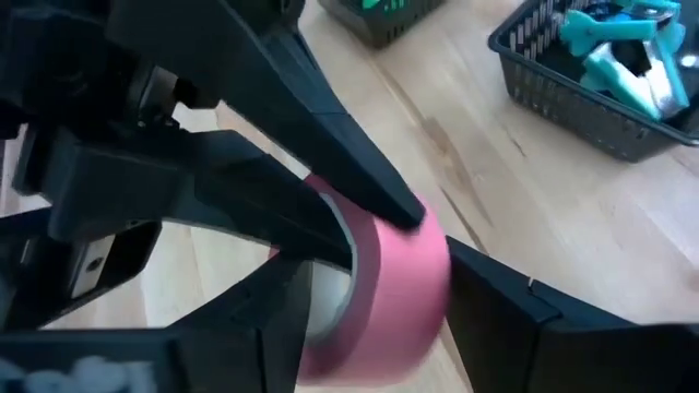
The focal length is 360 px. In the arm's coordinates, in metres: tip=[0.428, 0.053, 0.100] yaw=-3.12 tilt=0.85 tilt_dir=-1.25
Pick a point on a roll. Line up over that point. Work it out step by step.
Roll: at (399, 285)
Going straight down, the gripper lands at: (381, 256)
Error right in the image: about 0.009 m
Error up in the image: about -0.013 m
Image right, in the arm's axes = (cos(yaw), sin(yaw)) = (cos(-3.12), sin(-3.12)) = (-1.000, -0.022)
Image up, in the arm's axes = (-sin(yaw), cos(yaw)) = (0.022, -1.000)
Move = error right * image right + error up * image up = 0.009 * (-1.000, -0.022) + (-0.013) * (0.022, -1.000) = (-0.009, 0.013) m
Target = tip + move = (0.428, 0.053) + (-0.009, 0.013) = (0.419, 0.066) m
Distance to move = sqrt((-0.009)^2 + 0.013^2) = 0.016 m
Lined up before moving (within 0.02 m)? 0.016 < 0.02, so yes
